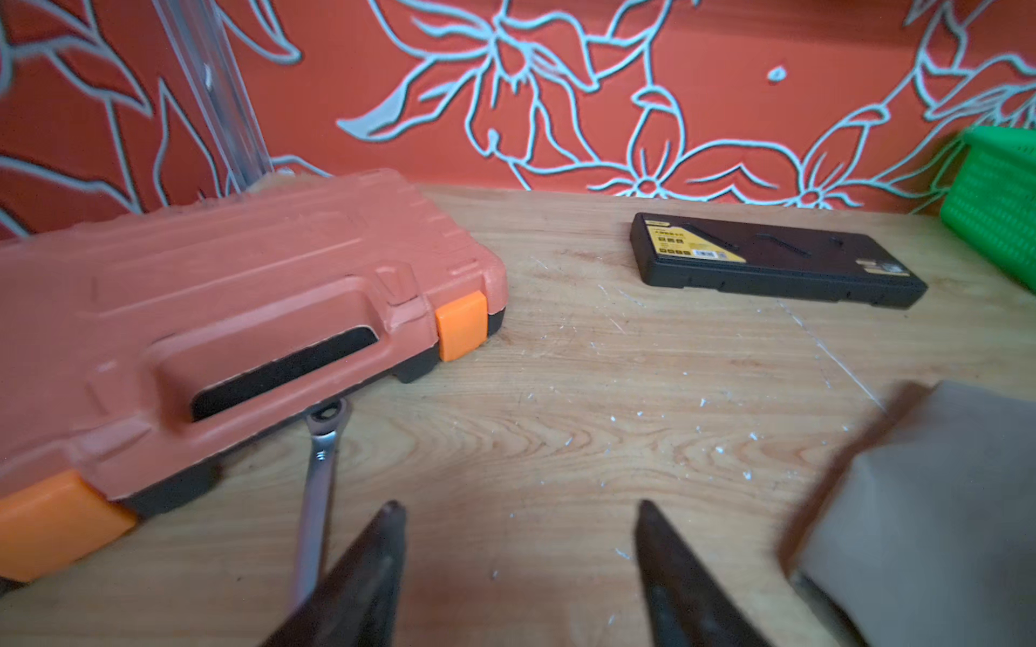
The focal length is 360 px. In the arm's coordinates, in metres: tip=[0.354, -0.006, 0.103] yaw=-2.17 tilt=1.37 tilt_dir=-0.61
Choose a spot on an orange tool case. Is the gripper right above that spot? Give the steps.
Orange tool case: at (223, 292)
Going straight down, the gripper lands at: (515, 619)
Error right in the picture ~ -0.156 m
Error up in the picture ~ 0.111 m
Picture right, in the arm's axes = (cos(yaw), sin(yaw)) = (cos(-2.17), sin(-2.17)) = (-0.564, -0.826)
Picture up, in the arm's axes = (-sin(yaw), cos(yaw)) = (0.826, -0.564)
Move = error right * picture right + error up * picture up = -0.156 * (-0.564, -0.826) + 0.111 * (0.826, -0.564) = (0.180, 0.066) m
Target = tip + move = (0.354, -0.006) + (0.180, 0.066) = (0.534, 0.060) m
Length of the move = sqrt(0.180**2 + 0.066**2) = 0.192 m
Lined up (within 0.02 m)? 0.192 >= 0.02, so no
